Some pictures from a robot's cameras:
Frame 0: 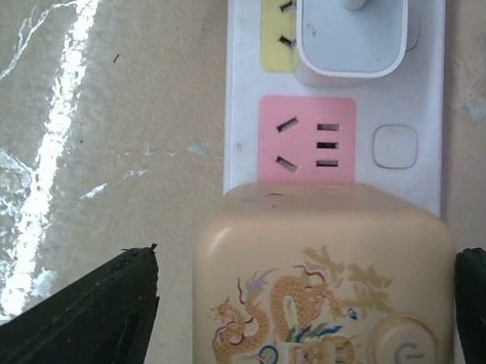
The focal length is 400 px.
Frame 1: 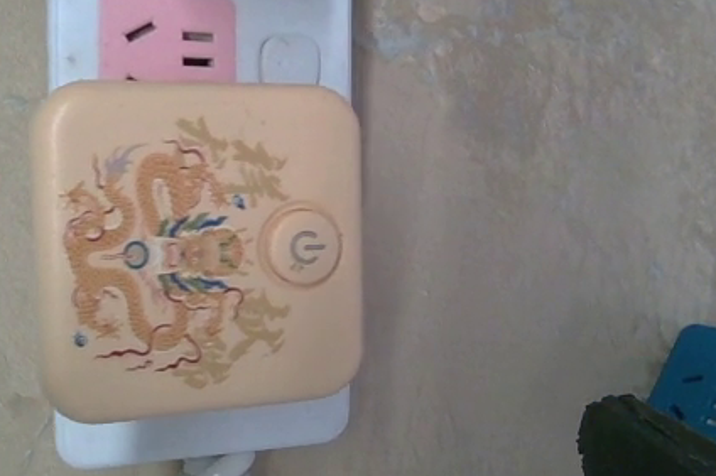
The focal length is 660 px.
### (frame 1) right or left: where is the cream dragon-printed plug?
left

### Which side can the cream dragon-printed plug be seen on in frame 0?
right

